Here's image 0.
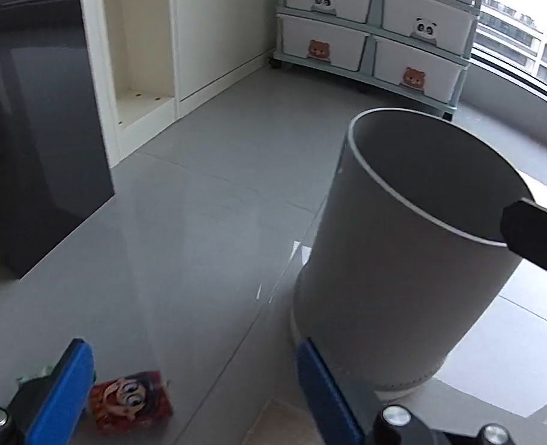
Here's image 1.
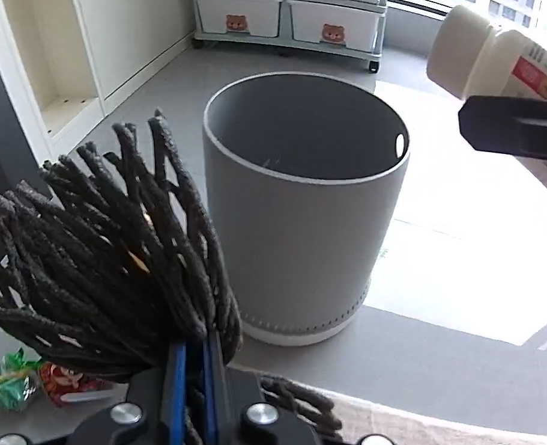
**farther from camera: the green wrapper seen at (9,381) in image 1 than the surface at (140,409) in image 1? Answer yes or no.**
yes

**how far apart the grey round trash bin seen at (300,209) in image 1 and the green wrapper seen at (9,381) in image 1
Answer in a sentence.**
The grey round trash bin seen at (300,209) in image 1 and the green wrapper seen at (9,381) in image 1 are 16.3 inches apart.

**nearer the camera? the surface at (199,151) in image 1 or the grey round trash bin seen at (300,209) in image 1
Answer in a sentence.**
The nearer to the camera, of the surface at (199,151) in image 1 and the grey round trash bin seen at (300,209) in image 1, is the grey round trash bin seen at (300,209) in image 1.

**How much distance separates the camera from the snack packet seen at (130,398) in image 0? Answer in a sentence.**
The camera is separated from the snack packet seen at (130,398) in image 0 by 13.2 inches.

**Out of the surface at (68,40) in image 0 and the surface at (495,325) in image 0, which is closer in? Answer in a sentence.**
Of the surface at (495,325) in image 0 and the surface at (68,40) in image 0, the one nearer the lens is the surface at (68,40) in image 0.

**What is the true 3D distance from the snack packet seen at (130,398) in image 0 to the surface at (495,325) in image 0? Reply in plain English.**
Straight-line distance, the snack packet seen at (130,398) in image 0 to the surface at (495,325) in image 0: 23.0 inches.

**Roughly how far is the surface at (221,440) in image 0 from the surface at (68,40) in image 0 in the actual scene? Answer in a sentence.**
The direct distance between the surface at (221,440) in image 0 and the surface at (68,40) in image 0 works out to 22.6 inches.

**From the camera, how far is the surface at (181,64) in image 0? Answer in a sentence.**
The camera depth at the surface at (181,64) in image 0 is 32.3 inches.

